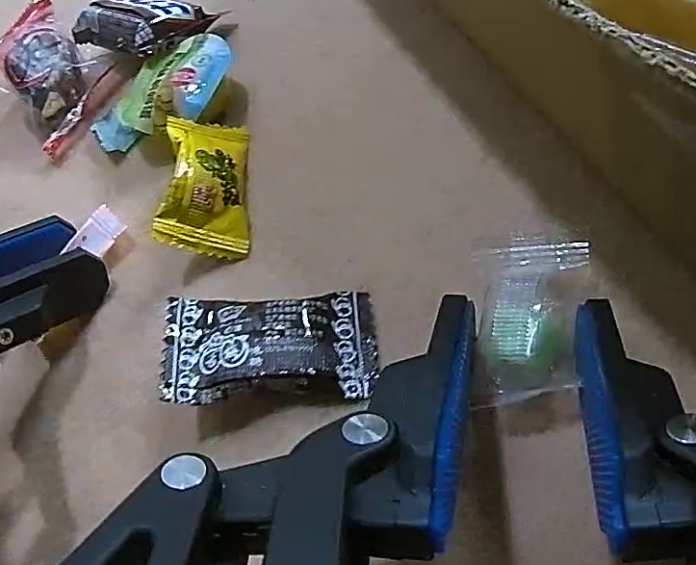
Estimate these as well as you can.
Depth comparison of the box near (611, 97) and the green candy near (529, 333): the farther is the green candy.
From the lens, point (653, 97) is about 3 inches away.
A string stretched from the green candy near (529, 333) to the box near (611, 97) would measure 2 inches.
The real-world distance between point (375, 243) and point (200, 320) is approximately 2 inches.
From the lens, point (375, 243) is about 6 inches away.
Between point (653, 97) and point (455, 298), the distance is 2 inches.
